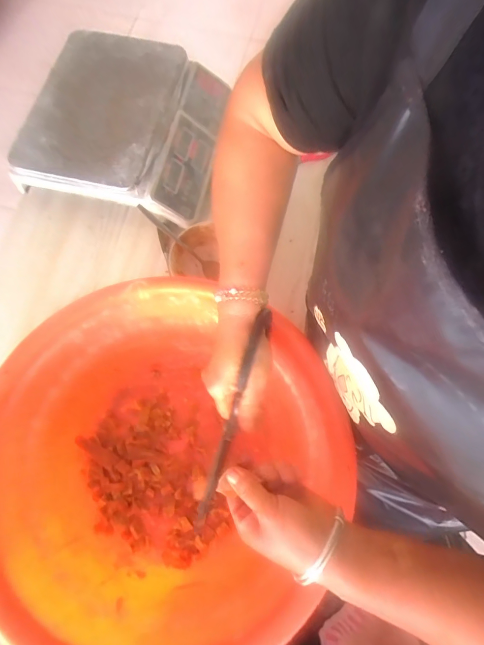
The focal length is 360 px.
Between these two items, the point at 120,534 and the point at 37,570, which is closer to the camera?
the point at 37,570

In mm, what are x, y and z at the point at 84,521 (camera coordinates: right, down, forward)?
(-220, 279, 488)

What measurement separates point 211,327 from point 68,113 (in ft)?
1.542

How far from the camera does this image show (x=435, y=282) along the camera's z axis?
15.3 centimetres

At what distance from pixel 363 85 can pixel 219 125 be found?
1.864 feet

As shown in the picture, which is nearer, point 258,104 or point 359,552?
point 359,552

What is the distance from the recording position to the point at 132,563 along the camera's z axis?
0.485 meters

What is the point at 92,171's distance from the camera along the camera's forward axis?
1.998 feet

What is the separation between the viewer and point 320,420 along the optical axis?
0.428 meters

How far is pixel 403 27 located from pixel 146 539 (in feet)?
1.971

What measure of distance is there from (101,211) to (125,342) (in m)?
0.288

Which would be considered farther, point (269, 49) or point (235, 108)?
point (235, 108)

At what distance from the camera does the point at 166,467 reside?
52.4 centimetres

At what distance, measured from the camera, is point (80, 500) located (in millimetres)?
500

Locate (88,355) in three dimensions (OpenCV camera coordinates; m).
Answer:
(-0.222, 0.049, 0.514)

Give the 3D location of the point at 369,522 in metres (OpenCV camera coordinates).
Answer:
(0.198, 0.311, 0.542)

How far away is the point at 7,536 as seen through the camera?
395 millimetres

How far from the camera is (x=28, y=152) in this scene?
58.9 cm

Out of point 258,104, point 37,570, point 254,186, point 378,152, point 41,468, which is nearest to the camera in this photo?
point 378,152

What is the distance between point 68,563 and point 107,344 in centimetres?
28.2

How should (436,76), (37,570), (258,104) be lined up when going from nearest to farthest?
(436,76)
(258,104)
(37,570)

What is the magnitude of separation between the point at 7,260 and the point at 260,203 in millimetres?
570

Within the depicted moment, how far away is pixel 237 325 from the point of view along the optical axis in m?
0.356
